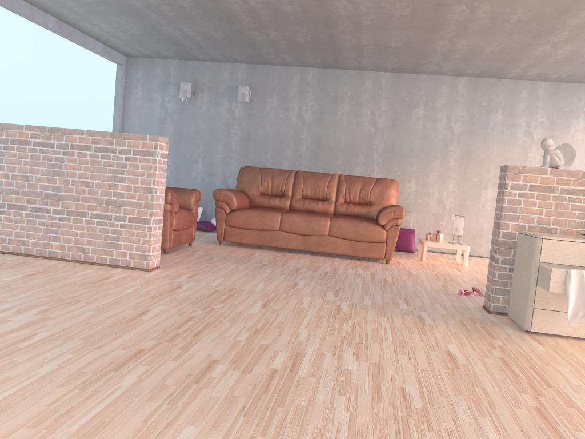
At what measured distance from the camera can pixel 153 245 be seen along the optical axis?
13.1ft

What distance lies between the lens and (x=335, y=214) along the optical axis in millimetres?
6243

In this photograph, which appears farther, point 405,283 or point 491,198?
point 491,198

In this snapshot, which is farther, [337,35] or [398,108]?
[398,108]

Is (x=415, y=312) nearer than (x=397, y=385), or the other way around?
(x=397, y=385)

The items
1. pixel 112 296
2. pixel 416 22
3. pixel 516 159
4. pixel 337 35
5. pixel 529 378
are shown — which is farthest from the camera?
pixel 516 159

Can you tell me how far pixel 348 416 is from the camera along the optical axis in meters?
1.77

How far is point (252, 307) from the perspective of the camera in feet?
10.3

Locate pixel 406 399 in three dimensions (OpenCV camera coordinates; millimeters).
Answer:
(440, 696, 1957)

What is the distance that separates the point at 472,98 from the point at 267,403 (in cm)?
624

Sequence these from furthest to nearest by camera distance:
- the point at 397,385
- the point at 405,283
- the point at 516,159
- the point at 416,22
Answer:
the point at 516,159, the point at 416,22, the point at 405,283, the point at 397,385

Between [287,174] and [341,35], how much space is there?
5.92ft

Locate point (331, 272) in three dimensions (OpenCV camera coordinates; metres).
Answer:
(0.36, 0.49, 4.72)

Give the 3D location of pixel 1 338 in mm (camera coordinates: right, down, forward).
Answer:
(-1271, 519, 2216)

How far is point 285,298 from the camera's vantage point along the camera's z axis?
347 centimetres

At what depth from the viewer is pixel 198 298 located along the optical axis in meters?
3.26

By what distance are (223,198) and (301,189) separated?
1.08m

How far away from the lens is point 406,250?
6875 mm

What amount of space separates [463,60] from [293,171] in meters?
2.47

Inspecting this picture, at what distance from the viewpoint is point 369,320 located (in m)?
3.09

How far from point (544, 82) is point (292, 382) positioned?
21.0ft

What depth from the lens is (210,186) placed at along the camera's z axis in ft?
25.0

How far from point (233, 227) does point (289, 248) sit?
26.9 inches
